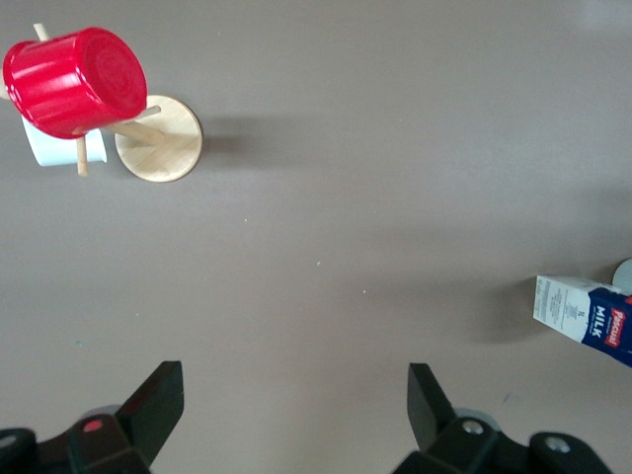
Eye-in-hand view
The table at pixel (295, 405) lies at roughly sixty-two centimetres from the camera.
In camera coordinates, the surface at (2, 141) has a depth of fifty-seven centimetres.
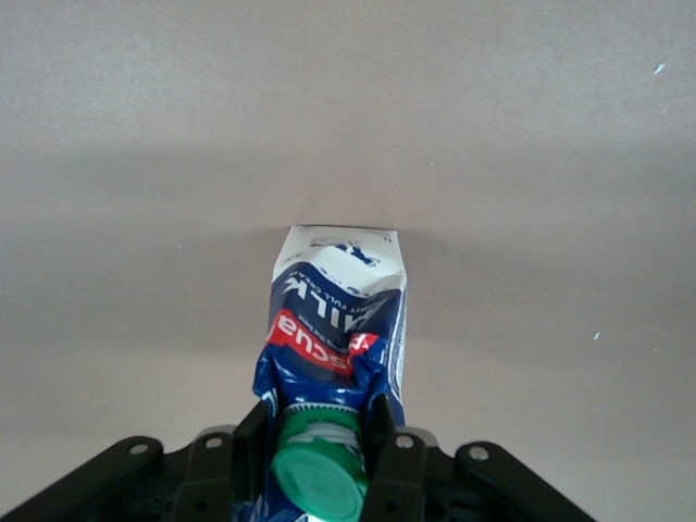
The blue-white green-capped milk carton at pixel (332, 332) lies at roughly sixteen centimetres from the camera.
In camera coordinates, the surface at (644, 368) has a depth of thirty-two centimetres.
